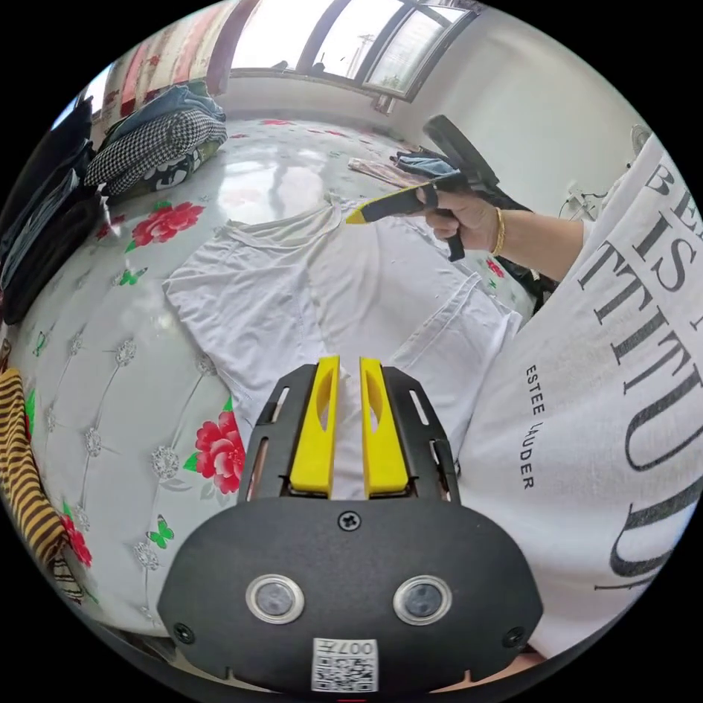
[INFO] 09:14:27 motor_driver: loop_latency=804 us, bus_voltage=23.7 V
Along the viewing direction, how far away is the spot at (345,261), in cm?
30.1
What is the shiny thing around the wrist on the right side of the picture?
It is a gold-coloured bracelet.
Compare the depth of the spot at (451,274) and the white short-sleeve shirt seen at (367,292). Which is farther?
spot at (451,274)
dist the white short-sleeve shirt seen at (367,292) to the spot at (448,297), in cm?
16.3
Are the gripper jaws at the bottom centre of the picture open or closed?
The jaws are slightly open, with a gap between them.
Now determine: the spot at (230,260) or the spot at (506,341), which is farther from the camera?
spot at (506,341)
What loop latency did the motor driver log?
The logged loop latency was 804 us.
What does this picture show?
A fisheye view shows a person using handheld grippers with yellow tips over a white garment spread on a flower-patterned surface, with piles of clothes nearby and a window behind.
